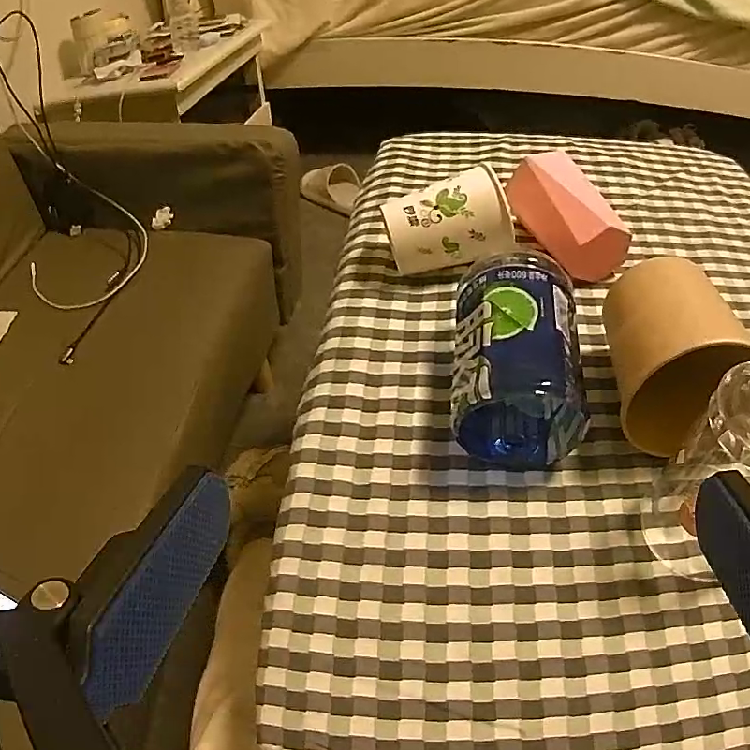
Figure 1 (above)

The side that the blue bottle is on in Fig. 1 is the right.
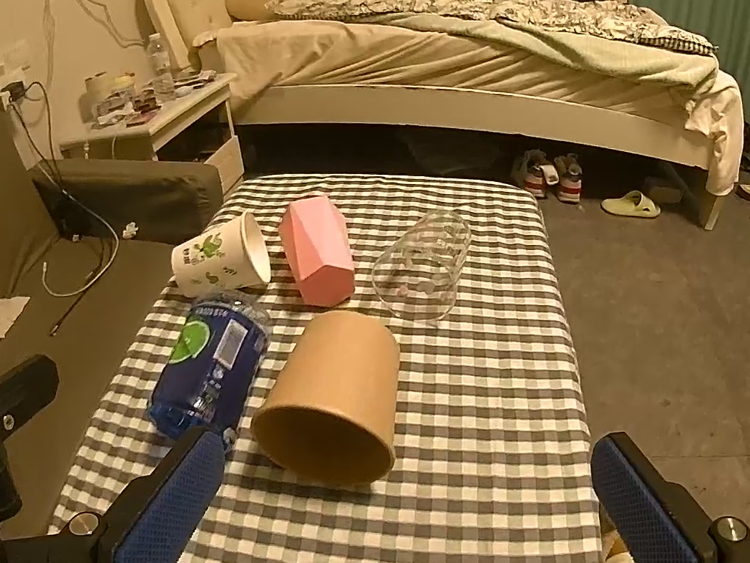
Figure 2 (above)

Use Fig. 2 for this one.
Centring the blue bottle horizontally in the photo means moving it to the right.
